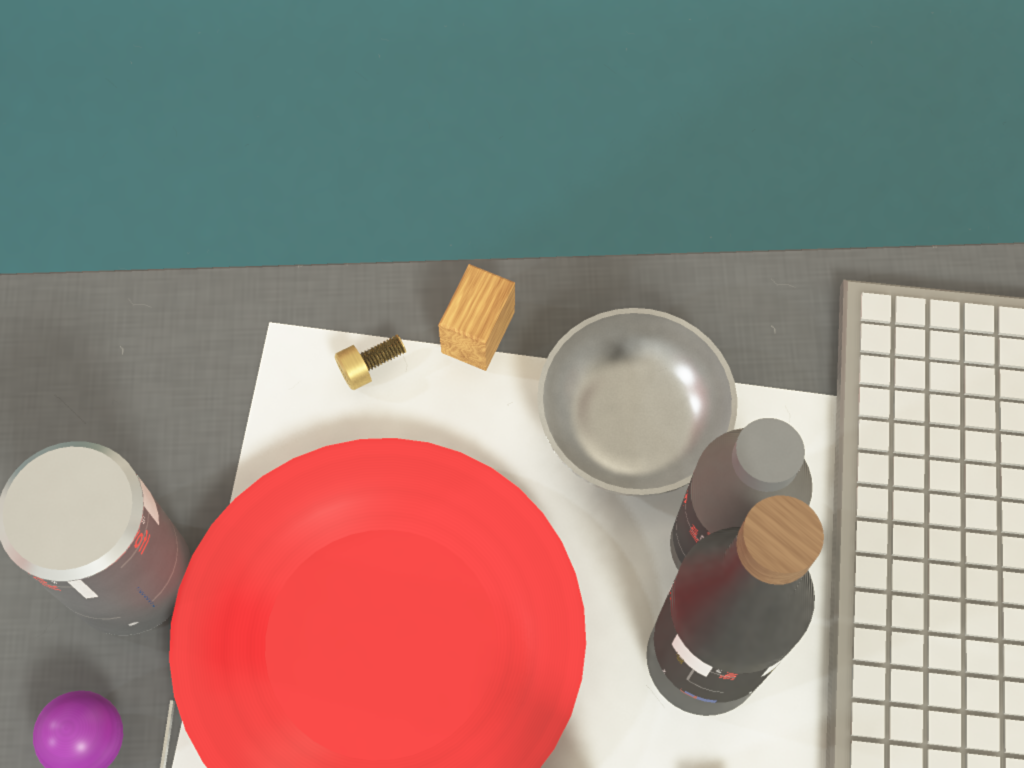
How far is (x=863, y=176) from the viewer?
1.69 m

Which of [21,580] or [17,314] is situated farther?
[17,314]

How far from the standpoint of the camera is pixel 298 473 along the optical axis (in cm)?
77.6

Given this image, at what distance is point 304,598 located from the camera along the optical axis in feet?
2.52

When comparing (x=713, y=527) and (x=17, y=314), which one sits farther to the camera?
(x=17, y=314)

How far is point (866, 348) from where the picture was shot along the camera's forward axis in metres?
0.81

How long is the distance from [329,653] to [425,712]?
5.8 centimetres

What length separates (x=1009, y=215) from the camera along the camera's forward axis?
5.495ft

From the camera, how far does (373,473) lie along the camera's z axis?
78.1 centimetres

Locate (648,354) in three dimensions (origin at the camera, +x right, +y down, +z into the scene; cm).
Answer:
(7.6, -1.6, 81.4)

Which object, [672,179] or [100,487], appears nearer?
[100,487]

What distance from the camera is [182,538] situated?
76.7cm

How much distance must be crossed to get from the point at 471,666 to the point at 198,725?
139 millimetres

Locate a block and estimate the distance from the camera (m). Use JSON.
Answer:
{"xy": [477, 317], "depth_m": 0.788}

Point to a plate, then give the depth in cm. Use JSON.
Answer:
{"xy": [378, 618], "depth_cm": 76.5}

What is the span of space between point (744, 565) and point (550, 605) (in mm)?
212

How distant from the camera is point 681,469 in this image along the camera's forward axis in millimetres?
786

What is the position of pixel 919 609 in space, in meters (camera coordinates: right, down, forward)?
(0.209, 0.116, 0.755)

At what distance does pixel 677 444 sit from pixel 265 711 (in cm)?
25.9
